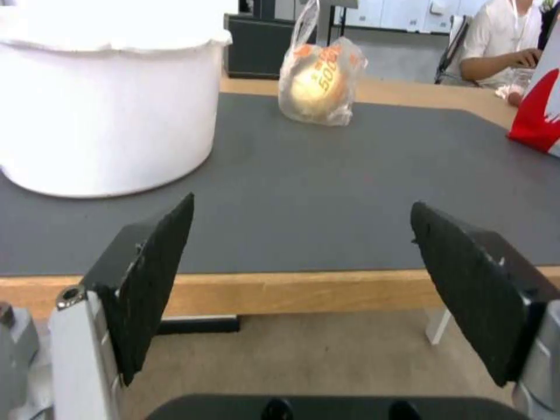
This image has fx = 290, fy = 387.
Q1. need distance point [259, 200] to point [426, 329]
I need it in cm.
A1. 124.1cm

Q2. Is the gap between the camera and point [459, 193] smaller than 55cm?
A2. Yes

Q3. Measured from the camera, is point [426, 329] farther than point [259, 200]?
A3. Yes

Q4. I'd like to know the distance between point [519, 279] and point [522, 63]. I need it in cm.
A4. 197.5cm

